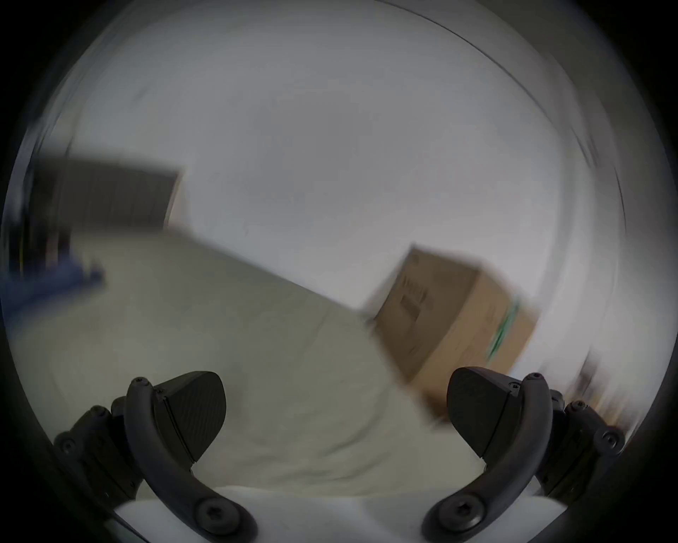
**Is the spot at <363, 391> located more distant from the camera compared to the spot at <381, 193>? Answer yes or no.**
no

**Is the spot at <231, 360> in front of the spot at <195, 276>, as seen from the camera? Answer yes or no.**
yes

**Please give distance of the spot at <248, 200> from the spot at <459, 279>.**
approx. 1.107 meters

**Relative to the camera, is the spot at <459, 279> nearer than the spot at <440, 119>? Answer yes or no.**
yes

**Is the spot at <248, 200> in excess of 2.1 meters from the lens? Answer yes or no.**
no

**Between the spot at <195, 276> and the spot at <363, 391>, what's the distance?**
approx. 0.659 meters

